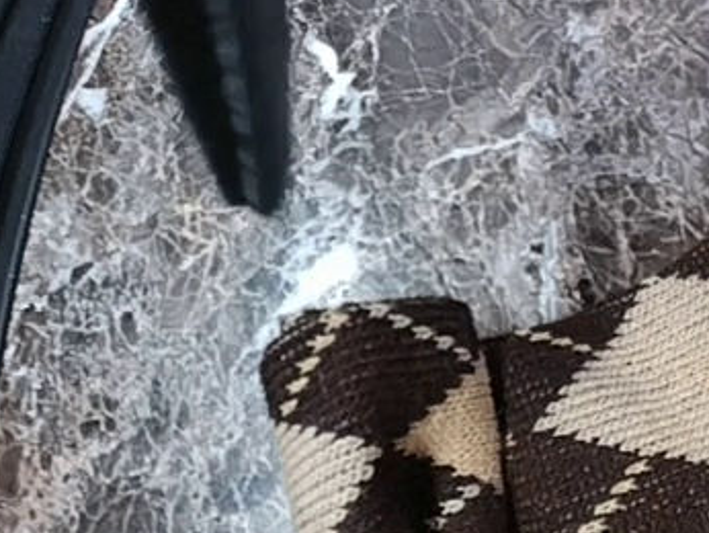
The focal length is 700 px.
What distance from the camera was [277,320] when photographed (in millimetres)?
132

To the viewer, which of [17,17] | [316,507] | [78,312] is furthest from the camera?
[17,17]

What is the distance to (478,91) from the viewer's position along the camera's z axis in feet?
0.45

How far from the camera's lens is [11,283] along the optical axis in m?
0.16

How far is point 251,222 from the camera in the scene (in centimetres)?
14.3

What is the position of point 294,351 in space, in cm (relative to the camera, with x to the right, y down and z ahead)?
(-0.9, 1.2, 10.0)

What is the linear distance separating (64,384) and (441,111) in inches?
3.90

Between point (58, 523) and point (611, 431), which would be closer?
point (611, 431)

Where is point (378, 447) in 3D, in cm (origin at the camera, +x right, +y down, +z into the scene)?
(0.3, 2.4, 9.2)

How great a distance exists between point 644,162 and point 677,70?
2.3 cm

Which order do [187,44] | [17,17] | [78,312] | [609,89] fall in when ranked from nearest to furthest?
[187,44] < [609,89] < [78,312] < [17,17]

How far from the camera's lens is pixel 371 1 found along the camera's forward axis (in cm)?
15.8

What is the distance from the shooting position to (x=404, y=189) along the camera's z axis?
13.4cm

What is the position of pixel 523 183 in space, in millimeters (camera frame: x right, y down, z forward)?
(31, -15, 126)

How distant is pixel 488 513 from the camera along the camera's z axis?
9.4 centimetres

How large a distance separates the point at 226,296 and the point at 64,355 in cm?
4.3

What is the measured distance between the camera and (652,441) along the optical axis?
9.4cm

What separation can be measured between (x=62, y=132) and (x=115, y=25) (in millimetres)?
37

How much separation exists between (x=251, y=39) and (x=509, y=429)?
72mm

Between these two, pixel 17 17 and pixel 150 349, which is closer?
pixel 150 349

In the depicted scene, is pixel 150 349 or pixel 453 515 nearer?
pixel 453 515

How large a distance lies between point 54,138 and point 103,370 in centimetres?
7.4

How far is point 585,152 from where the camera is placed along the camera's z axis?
0.12 m
